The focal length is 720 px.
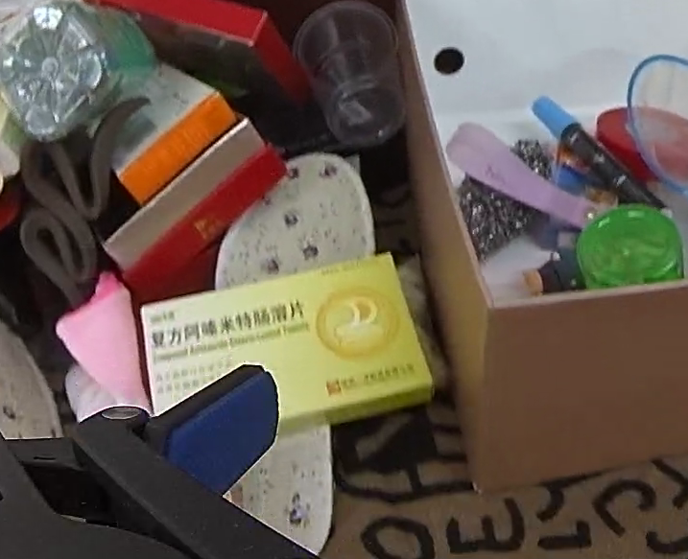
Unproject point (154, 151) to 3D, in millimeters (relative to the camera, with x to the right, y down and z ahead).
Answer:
(-98, -62, 353)

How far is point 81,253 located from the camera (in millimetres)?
358

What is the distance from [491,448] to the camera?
0.276 metres

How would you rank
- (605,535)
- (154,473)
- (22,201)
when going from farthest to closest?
(22,201), (605,535), (154,473)

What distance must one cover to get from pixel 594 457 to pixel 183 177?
0.765 ft

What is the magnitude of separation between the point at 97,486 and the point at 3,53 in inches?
11.03

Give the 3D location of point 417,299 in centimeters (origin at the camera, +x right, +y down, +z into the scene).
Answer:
(3.6, 1.0, 35.5)

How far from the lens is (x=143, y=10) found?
38.2cm

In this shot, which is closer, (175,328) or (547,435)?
(547,435)

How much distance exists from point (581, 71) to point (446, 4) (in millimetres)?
120

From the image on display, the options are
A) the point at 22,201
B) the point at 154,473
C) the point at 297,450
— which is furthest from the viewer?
the point at 22,201

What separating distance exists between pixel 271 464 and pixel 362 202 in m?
0.149

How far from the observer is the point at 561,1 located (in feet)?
1.484

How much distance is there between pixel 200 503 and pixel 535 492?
249mm

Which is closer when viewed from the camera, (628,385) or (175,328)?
(628,385)

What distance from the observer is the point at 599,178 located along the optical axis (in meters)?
0.417

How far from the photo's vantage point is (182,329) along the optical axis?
32.0cm

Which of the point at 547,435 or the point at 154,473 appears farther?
the point at 547,435

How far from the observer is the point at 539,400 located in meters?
0.254

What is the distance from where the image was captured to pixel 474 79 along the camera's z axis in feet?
1.629

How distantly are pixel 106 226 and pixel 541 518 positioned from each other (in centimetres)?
25.0

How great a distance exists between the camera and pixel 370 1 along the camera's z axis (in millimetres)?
471

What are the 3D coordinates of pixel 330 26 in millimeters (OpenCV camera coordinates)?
(-12, -155, 425)
